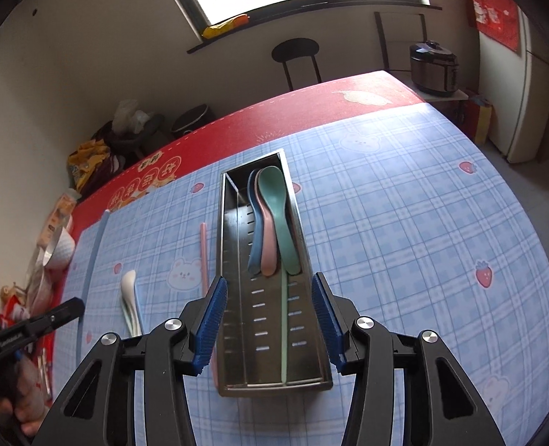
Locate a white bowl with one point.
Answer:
(57,250)

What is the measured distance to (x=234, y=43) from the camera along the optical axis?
86.7 cm

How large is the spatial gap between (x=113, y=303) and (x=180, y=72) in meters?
1.179

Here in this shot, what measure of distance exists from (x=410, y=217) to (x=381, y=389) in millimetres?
224

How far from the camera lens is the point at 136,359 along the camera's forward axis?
5.9 cm

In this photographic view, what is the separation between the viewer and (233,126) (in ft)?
1.591

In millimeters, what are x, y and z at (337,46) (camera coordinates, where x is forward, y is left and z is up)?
(911, -355, 969)

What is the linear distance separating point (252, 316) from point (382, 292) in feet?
0.444

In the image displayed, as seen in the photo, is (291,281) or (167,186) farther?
(167,186)

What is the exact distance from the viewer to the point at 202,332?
75mm

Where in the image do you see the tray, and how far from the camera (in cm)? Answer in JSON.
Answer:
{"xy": [231, 350], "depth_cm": 18.3}

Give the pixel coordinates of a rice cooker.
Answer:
(434, 64)

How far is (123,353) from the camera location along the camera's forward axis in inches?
2.33

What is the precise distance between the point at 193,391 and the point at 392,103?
21.96 inches

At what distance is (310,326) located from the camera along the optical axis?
19.7 cm

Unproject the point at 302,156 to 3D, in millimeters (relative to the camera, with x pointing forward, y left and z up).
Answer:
(340, -43, 103)

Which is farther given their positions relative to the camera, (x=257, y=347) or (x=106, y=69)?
(x=106, y=69)

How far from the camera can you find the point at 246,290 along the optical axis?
24.2 centimetres

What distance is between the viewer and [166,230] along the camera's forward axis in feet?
1.156
